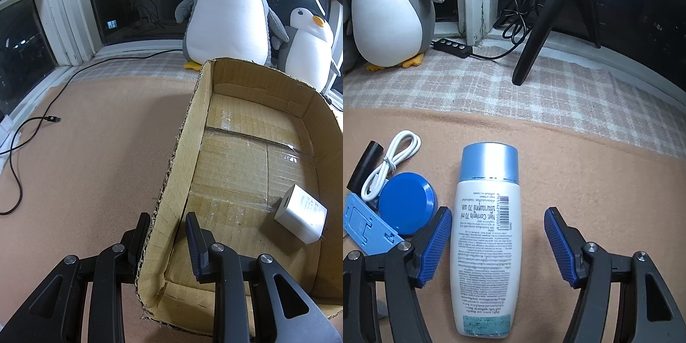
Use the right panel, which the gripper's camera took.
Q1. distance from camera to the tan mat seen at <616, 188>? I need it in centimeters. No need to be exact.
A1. 15 centimeters

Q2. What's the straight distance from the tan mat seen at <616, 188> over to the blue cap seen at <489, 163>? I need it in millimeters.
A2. 128 millimeters

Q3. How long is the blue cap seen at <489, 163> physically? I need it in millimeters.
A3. 40 millimeters

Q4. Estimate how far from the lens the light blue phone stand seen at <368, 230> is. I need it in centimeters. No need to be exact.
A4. 11 centimeters

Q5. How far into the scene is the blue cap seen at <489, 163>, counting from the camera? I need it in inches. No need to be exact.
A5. 5 inches

